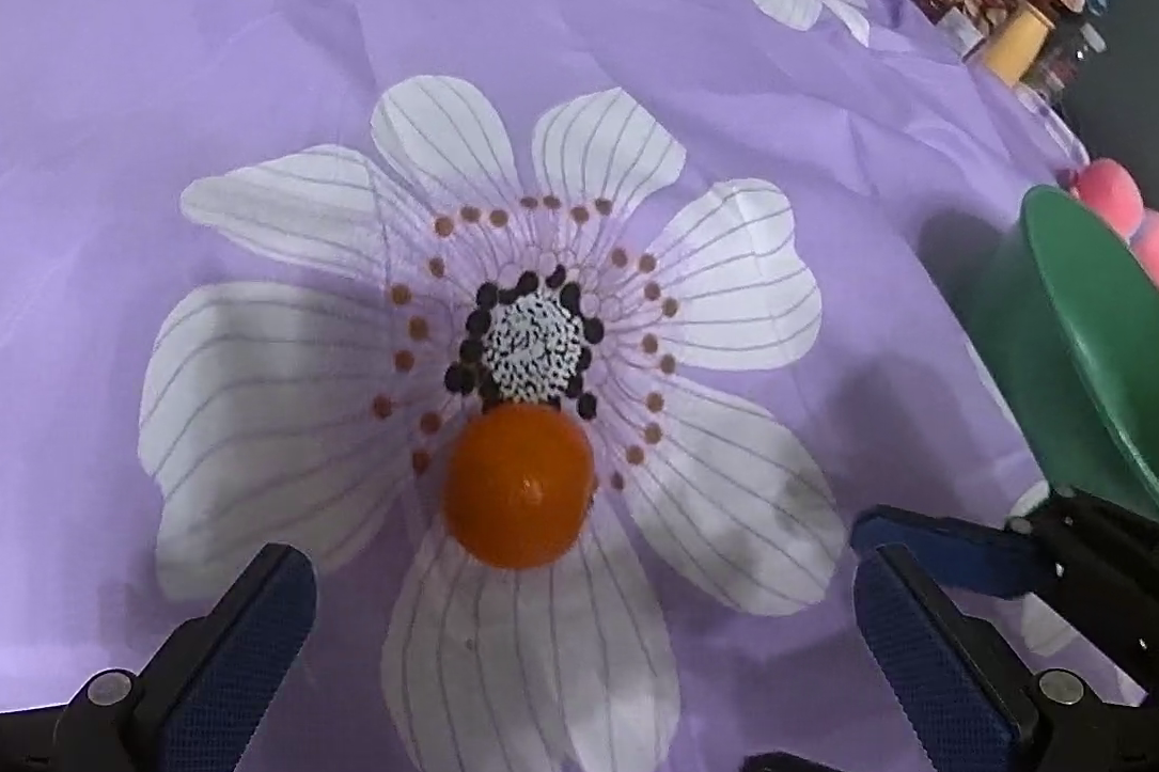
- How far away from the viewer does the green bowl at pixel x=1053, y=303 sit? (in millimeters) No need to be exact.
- roughly 219 millimeters
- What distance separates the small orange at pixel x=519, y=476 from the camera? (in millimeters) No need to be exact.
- roughly 150 millimeters
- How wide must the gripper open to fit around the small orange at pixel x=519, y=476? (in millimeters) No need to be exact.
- roughly 36 millimeters
